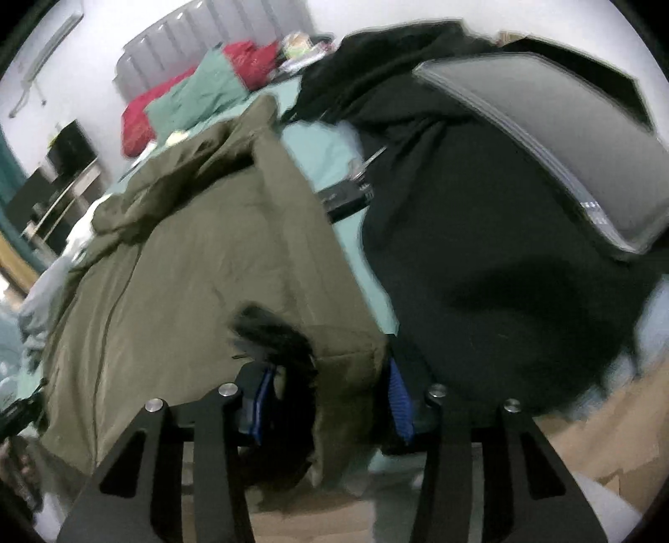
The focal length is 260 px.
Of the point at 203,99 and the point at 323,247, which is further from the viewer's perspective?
the point at 203,99

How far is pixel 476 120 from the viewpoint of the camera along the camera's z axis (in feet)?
0.457

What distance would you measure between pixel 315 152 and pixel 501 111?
0.233m

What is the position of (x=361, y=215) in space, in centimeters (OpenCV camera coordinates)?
(2.4, -4.9, 20.1)

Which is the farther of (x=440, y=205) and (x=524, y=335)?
(x=440, y=205)

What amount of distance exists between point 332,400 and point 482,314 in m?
0.074

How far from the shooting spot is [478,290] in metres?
0.105

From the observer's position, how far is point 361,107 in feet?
0.883

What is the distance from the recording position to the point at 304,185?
0.188 meters

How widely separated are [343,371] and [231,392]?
0.125ft

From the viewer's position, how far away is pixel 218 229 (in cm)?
23.0

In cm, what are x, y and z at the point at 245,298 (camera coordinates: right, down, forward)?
(-5.9, 1.4, 16.6)

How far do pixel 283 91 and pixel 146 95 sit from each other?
1222 mm

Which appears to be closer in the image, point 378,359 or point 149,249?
point 378,359

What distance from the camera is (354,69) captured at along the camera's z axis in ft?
0.888

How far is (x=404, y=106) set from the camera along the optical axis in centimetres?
19.6

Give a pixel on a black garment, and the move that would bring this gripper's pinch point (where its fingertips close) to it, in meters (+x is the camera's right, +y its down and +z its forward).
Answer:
[480,250], offset (0.071, -0.049, -0.019)

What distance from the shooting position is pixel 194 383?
5.15 inches
